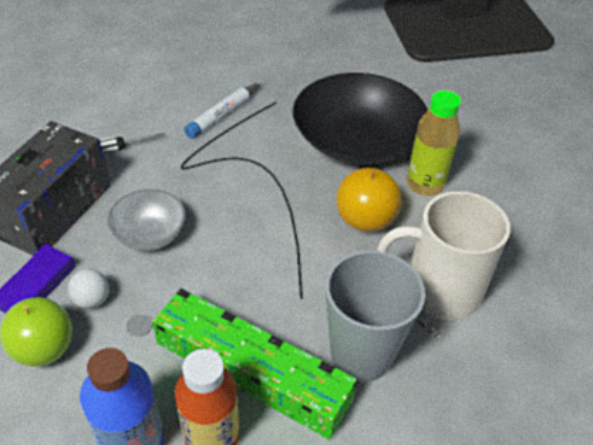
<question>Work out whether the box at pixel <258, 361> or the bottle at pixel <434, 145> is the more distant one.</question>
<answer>the bottle</answer>
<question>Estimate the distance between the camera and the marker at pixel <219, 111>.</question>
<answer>0.867 metres</answer>
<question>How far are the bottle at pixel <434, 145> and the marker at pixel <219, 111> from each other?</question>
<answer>0.282 metres</answer>
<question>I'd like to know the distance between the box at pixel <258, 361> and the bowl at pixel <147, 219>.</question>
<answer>0.242 metres</answer>
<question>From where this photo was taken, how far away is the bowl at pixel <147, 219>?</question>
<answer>0.753 metres</answer>
